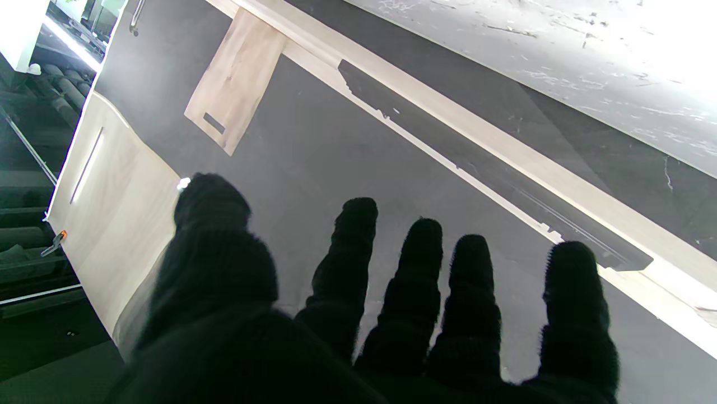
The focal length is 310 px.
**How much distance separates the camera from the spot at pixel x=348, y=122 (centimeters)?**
59.3 cm

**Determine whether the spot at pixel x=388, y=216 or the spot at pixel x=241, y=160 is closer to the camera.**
The spot at pixel x=388, y=216

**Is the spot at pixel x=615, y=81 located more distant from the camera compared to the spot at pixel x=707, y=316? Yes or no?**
No

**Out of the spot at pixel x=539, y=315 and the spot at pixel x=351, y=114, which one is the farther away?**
The spot at pixel x=351, y=114

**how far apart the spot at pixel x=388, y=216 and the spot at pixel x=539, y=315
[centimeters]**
27.7 cm

